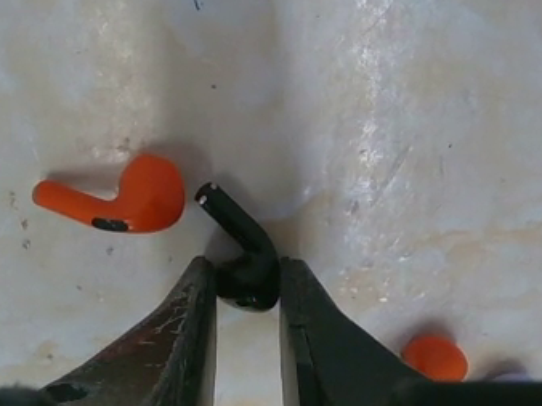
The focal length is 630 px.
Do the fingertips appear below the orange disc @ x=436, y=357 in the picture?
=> no
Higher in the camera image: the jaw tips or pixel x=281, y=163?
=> pixel x=281, y=163
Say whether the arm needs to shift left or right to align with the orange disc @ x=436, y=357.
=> right
